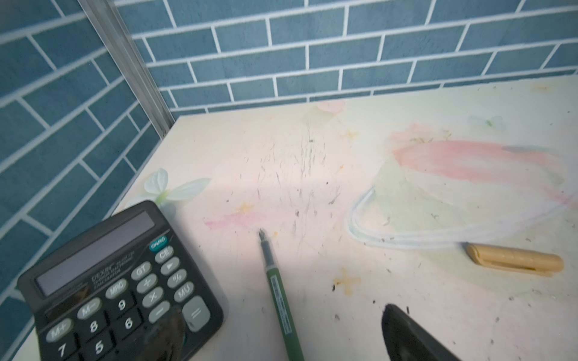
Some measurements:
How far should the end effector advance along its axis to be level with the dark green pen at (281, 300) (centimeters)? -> 5.3
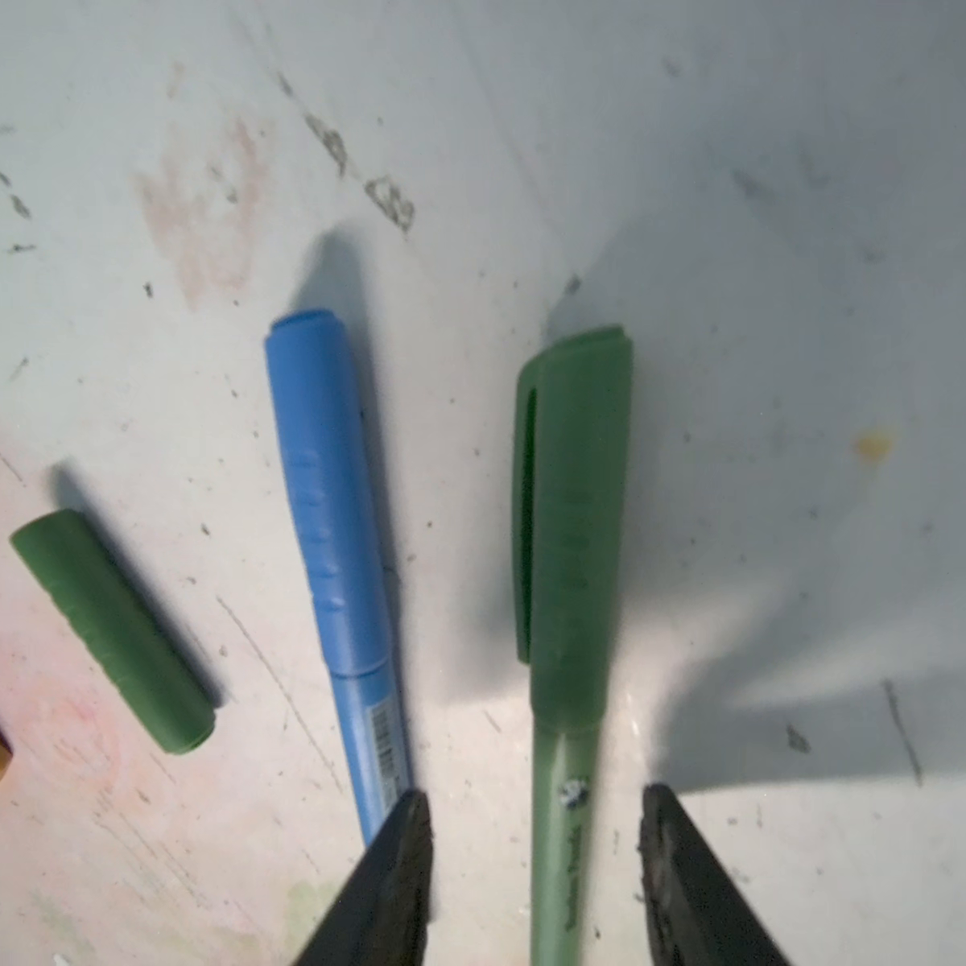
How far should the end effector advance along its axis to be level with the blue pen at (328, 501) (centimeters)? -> 1.8
